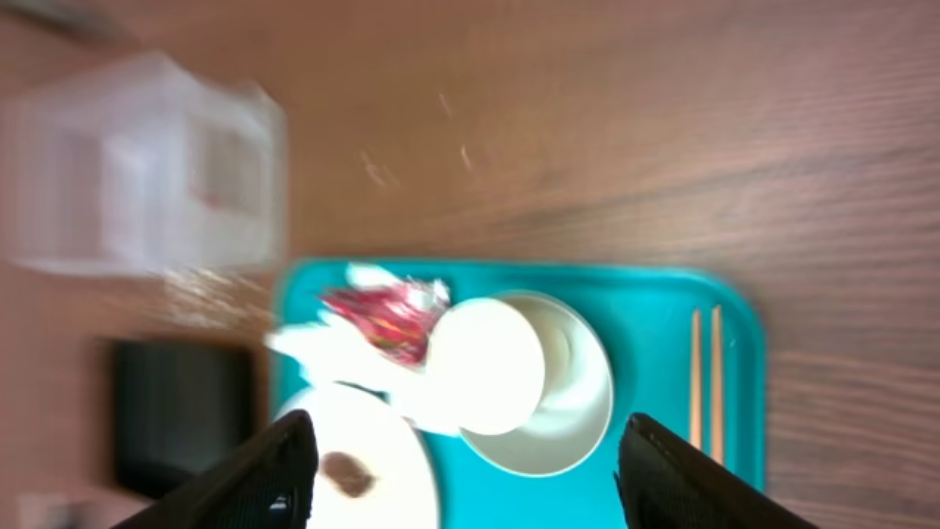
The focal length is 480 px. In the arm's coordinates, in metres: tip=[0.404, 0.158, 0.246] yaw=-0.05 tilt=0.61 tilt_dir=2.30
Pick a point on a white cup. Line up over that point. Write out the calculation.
White cup: at (485, 366)
Going straight down, the gripper lands at: (630, 314)
Offset right in the image ≈ -0.067 m
Offset up in the image ≈ -0.024 m
Image right, in the arm's axes = (cos(yaw), sin(yaw)) = (cos(-0.05), sin(-0.05)) = (0.999, -0.050)
Image up, in the arm's axes = (-sin(yaw), cos(yaw)) = (0.050, 0.999)
Move = offset right × image right + offset up × image up = -0.067 × (0.999, -0.050) + (-0.024) × (0.050, 0.999) = (-0.068, -0.021) m
Target = tip + move = (0.404, 0.158) + (-0.068, -0.021) = (0.336, 0.137) m
Distance to move = √((-0.068)² + (-0.021)²) = 0.071 m
Lined up already (within 0.02 m)? 0.071 ≥ 0.02, so no
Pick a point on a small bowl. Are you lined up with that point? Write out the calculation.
Small bowl: at (577, 396)
Going straight down, the gripper lands at: (630, 314)
Offset right in the image ≈ -0.032 m
Offset up in the image ≈ -0.057 m
Image right, in the arm's axes = (cos(yaw), sin(yaw)) = (cos(-0.05), sin(-0.05)) = (0.999, -0.050)
Image up, in the arm's axes = (-sin(yaw), cos(yaw)) = (0.050, 0.999)
Move = offset right × image right + offset up × image up = -0.032 × (0.999, -0.050) + (-0.057) × (0.050, 0.999) = (-0.035, -0.055) m
Target = tip + move = (0.404, 0.158) + (-0.035, -0.055) = (0.369, 0.103) m
Distance to move = √((-0.035)² + (-0.055)²) = 0.065 m
Lined up (within 0.02 m)? 0.065 ≥ 0.02, so no
